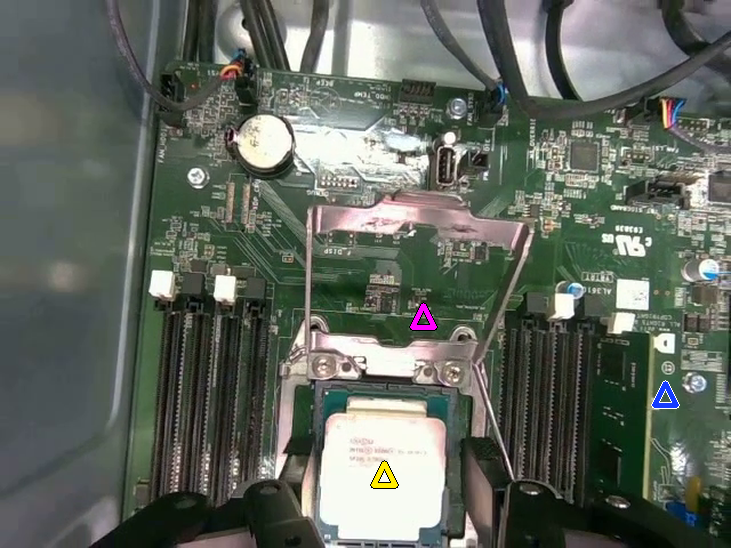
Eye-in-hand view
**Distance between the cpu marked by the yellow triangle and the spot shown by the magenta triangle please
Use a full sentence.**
The cpu marked by the yellow triangle and the spot shown by the magenta triangle are 5.9 centimetres apart.

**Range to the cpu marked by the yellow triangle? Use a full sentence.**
The cpu marked by the yellow triangle is at a depth of 16.1 centimetres.

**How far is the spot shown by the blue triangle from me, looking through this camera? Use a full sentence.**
Relative to the camera, the spot shown by the blue triangle sits at a depth of 17.7 centimetres.

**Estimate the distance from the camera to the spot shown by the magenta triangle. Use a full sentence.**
The depth at the spot shown by the magenta triangle is 17.3 centimetres.

